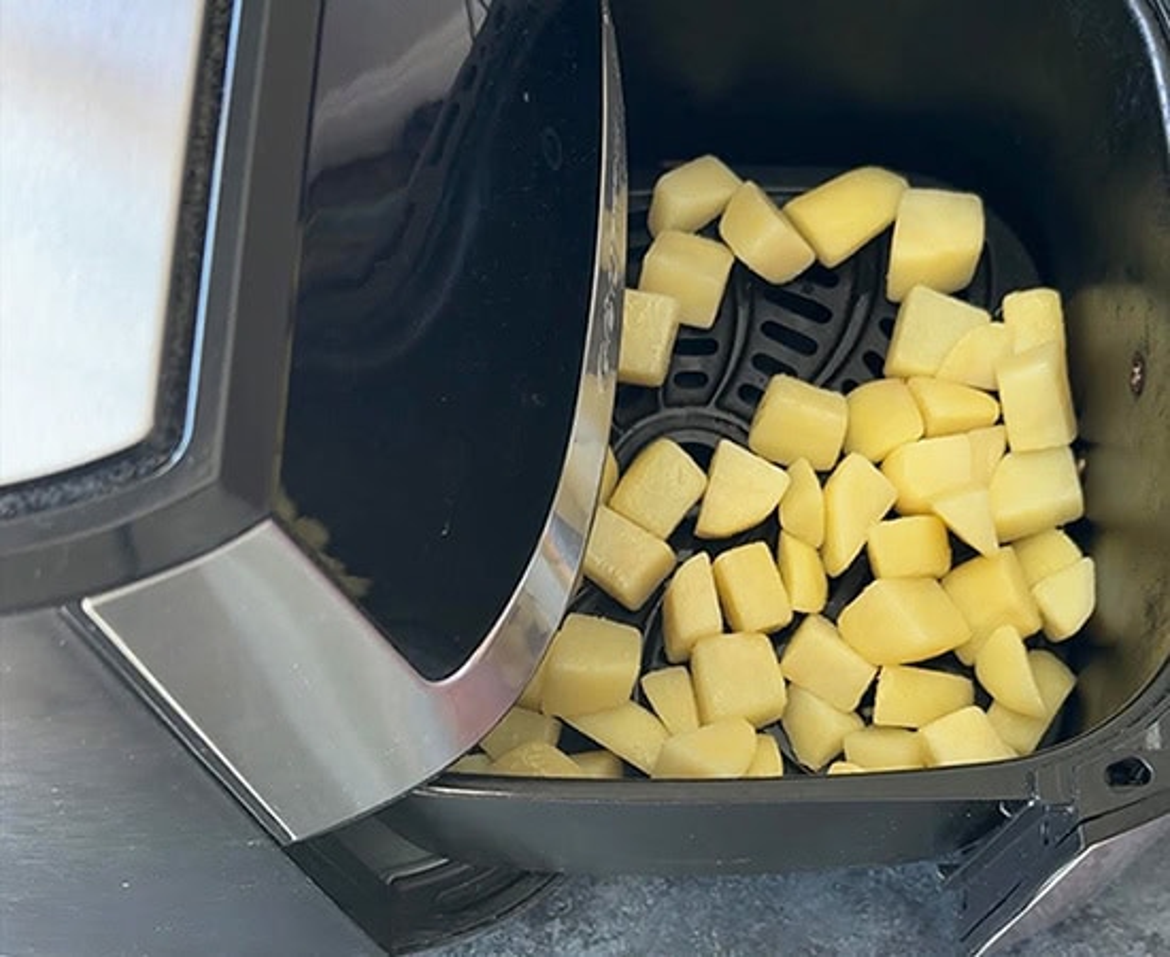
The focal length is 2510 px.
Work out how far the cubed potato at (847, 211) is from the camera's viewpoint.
Approximately 0.783 m
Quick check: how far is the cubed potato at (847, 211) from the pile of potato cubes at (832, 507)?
Approximately 0.099 m
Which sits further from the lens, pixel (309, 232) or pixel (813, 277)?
Pixel (813, 277)
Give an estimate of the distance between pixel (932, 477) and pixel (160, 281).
Approximately 0.296 m
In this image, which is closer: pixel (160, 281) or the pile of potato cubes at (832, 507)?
Pixel (160, 281)
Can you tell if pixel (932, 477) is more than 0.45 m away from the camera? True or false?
True
